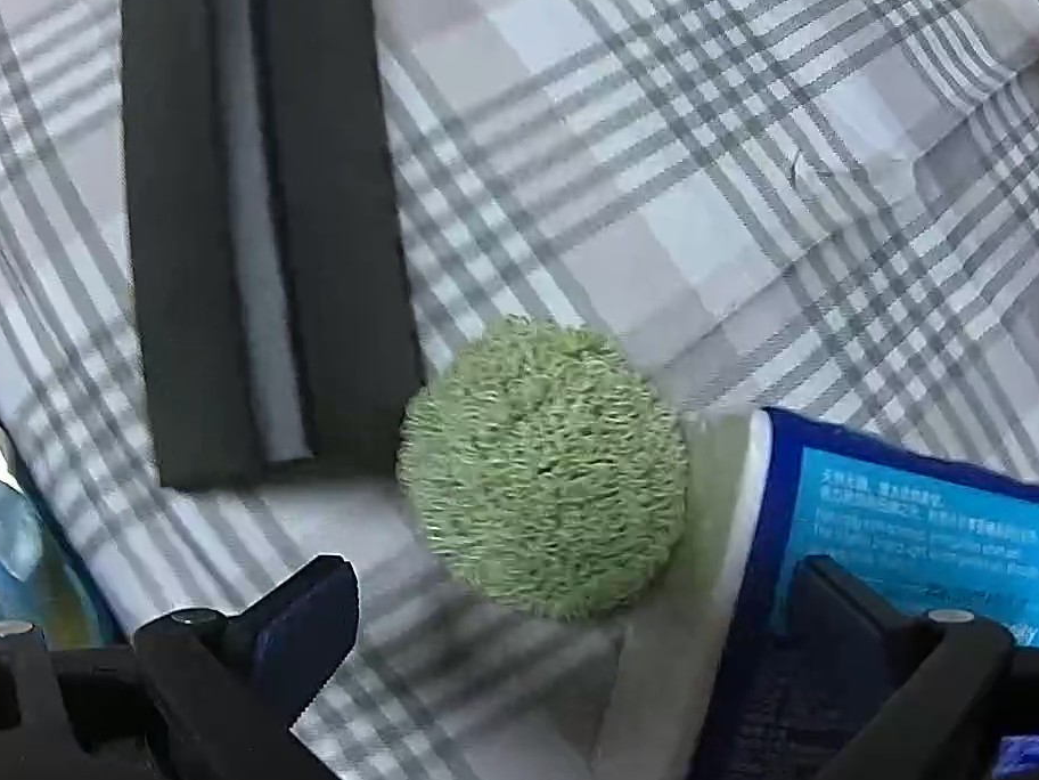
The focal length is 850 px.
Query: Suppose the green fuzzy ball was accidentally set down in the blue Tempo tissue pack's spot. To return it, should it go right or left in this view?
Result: Left.
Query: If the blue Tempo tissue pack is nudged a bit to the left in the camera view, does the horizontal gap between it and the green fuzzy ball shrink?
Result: Yes.
